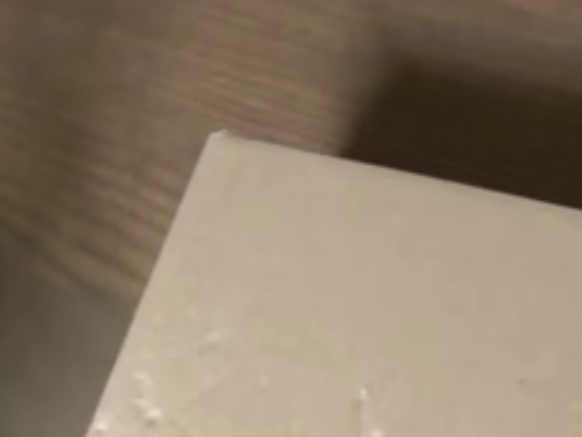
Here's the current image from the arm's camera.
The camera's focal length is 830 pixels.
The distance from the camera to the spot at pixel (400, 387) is 25.5 centimetres.
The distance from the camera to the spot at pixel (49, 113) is 48.6 centimetres.
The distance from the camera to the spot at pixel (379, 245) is 27.8 centimetres.
